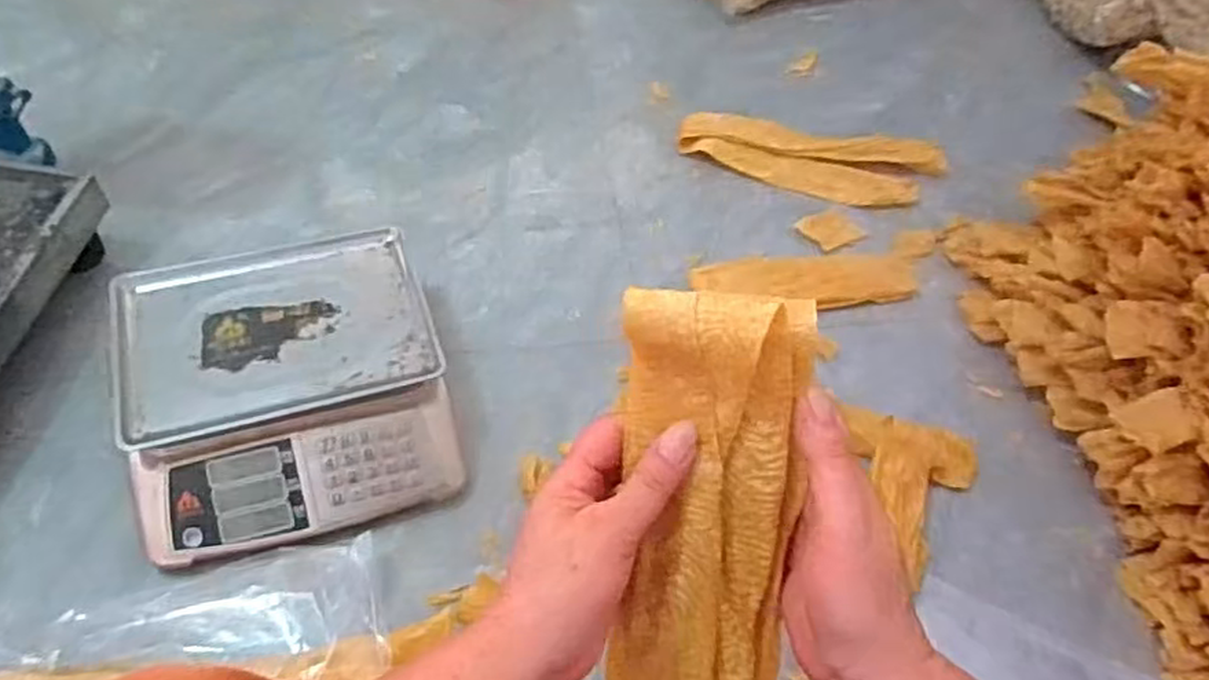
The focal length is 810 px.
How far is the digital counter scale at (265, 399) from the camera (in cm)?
93.1
